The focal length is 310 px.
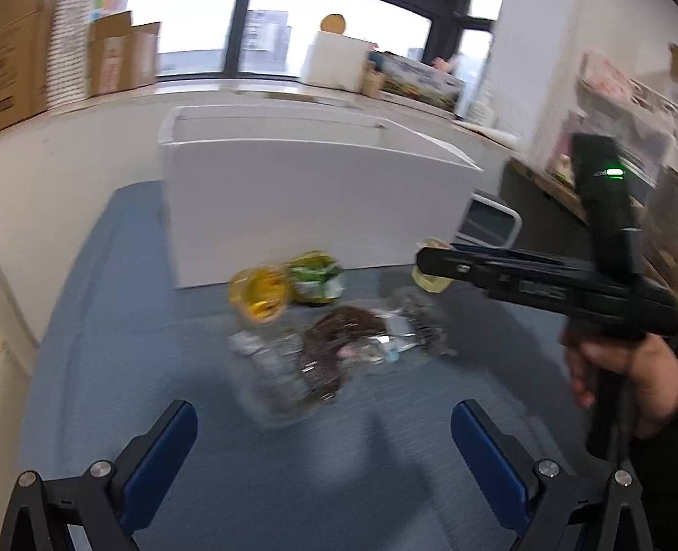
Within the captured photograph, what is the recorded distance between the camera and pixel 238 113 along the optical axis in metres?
0.335

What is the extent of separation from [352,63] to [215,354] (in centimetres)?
89.2

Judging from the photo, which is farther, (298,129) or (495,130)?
(495,130)

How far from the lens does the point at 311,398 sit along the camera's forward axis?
0.581ft

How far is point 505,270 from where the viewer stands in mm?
147

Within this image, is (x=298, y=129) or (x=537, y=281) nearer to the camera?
(x=537, y=281)

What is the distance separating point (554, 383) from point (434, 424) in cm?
15.4

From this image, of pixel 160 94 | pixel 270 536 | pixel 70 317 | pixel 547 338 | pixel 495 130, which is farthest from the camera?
pixel 495 130

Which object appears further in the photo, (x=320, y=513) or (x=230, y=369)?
(x=230, y=369)

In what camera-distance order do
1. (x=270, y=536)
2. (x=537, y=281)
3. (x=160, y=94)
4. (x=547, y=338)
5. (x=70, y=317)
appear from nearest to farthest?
(x=270, y=536), (x=537, y=281), (x=70, y=317), (x=547, y=338), (x=160, y=94)

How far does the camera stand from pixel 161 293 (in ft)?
0.715

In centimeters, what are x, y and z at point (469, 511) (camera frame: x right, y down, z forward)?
(8.0, 13.5, 13.1)

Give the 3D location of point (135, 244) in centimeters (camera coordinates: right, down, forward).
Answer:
(-20.3, -3.7, 26.1)

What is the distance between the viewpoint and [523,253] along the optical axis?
213 millimetres

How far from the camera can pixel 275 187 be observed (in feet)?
0.686

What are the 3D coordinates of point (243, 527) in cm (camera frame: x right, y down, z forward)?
(-4.6, 12.0, 10.7)

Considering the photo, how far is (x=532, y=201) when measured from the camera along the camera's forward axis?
801 millimetres

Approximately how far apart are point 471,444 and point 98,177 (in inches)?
23.35

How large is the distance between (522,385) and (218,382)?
0.791 feet

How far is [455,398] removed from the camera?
0.199m

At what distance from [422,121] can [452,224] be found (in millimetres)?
365

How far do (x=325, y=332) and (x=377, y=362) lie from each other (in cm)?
4.3

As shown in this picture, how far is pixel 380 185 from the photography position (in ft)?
0.801
